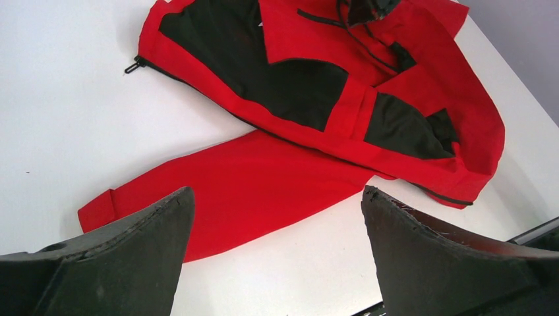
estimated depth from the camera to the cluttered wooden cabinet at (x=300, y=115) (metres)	No cluttered wooden cabinet visible
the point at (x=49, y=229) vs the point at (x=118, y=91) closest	point at (x=49, y=229)
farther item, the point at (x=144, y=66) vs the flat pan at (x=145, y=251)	No flat pan visible
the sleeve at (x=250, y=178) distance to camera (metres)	0.398
